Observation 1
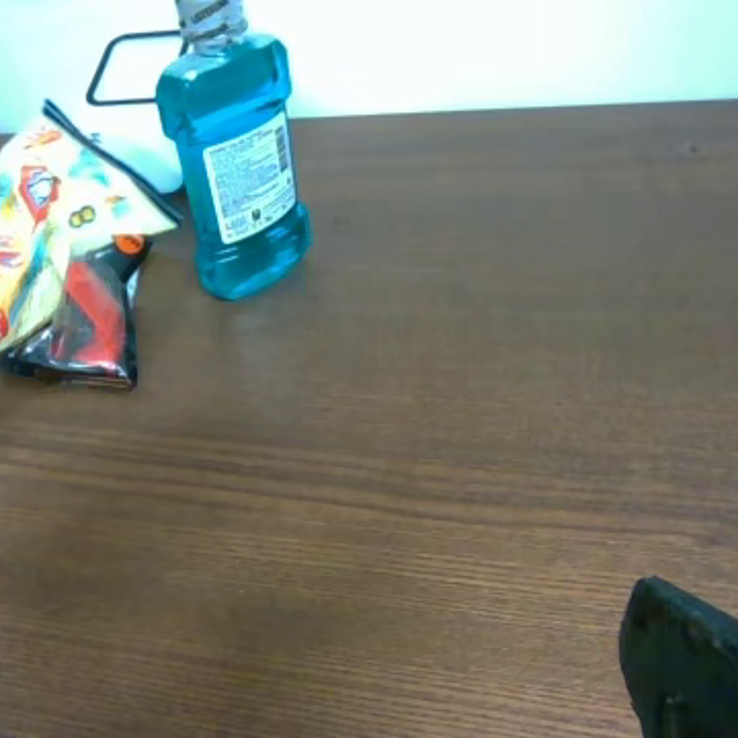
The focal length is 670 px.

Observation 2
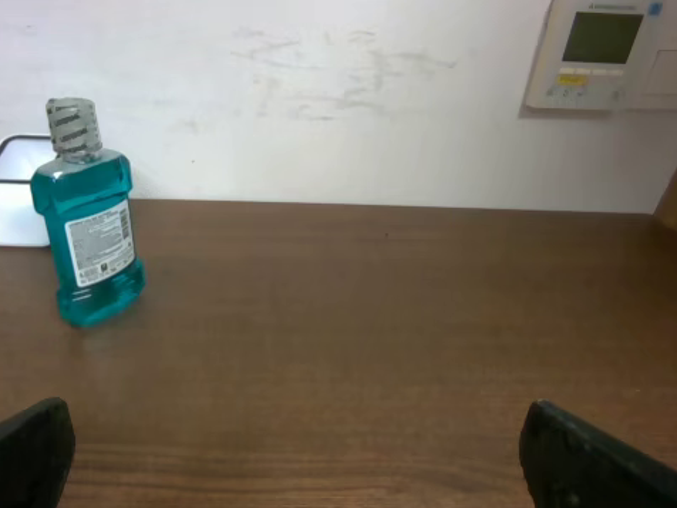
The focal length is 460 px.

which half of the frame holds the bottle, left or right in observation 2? left
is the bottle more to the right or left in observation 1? left
